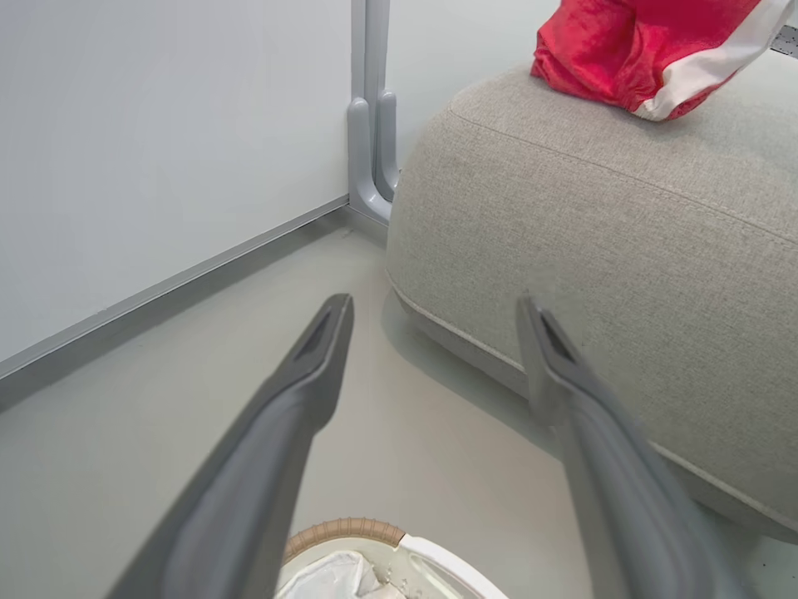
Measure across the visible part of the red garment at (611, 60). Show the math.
True size ≈ 16.7 cm
Endpoints: (534, 60), (751, 60)
Apparent size = 751 − 534 = 217 px
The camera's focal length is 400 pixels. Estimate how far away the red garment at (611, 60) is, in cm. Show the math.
Depth = focal length × true size / apparent size = 400 × 16.7 / 217 = 30.8 cm
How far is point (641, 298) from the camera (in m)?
0.311
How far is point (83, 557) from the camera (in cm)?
33.8
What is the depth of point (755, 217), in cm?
27.8
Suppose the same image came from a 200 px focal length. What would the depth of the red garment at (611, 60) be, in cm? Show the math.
Depth = focal length × true size / apparent size = 200 × 16.7 / 217 = 15.4 cm
